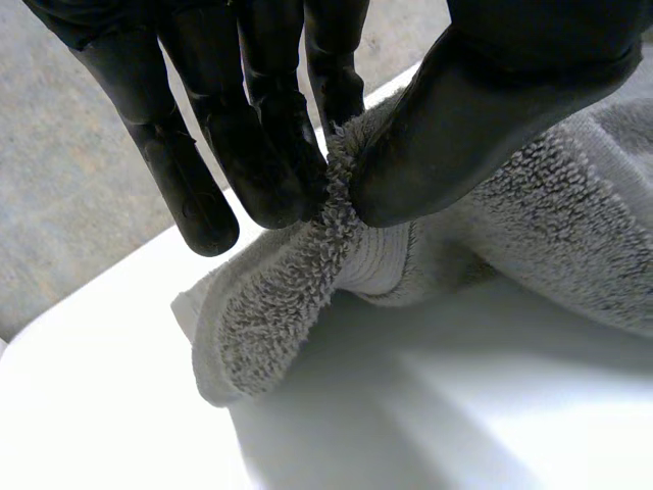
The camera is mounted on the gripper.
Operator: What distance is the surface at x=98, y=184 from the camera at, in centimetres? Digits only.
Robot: 60.3
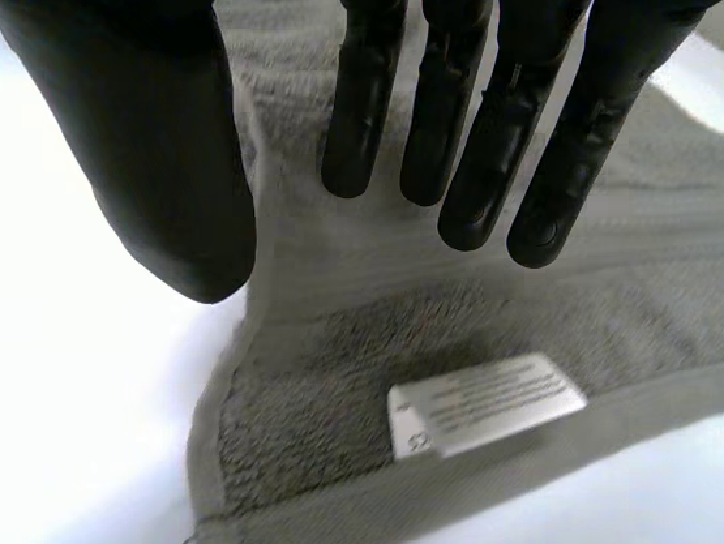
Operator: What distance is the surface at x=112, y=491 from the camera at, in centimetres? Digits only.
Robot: 13.1
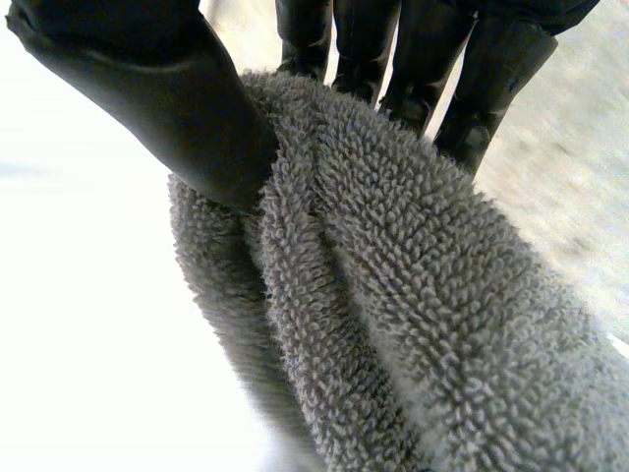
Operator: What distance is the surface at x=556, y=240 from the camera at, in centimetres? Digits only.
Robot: 48.0
